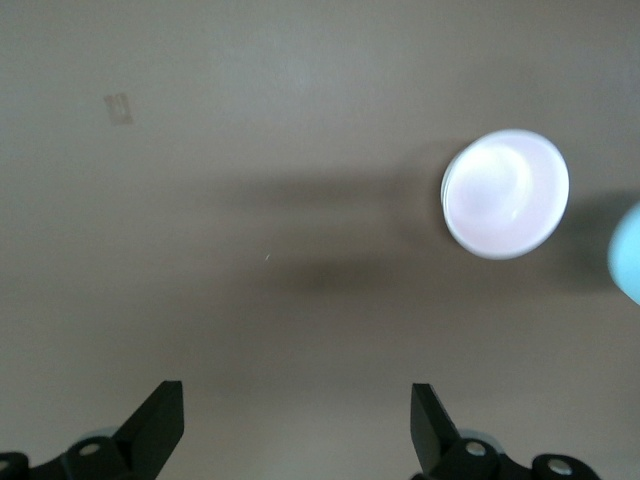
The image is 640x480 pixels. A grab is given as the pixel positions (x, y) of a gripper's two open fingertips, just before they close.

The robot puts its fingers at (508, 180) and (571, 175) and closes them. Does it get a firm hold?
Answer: Yes

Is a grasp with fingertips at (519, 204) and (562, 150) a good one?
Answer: No

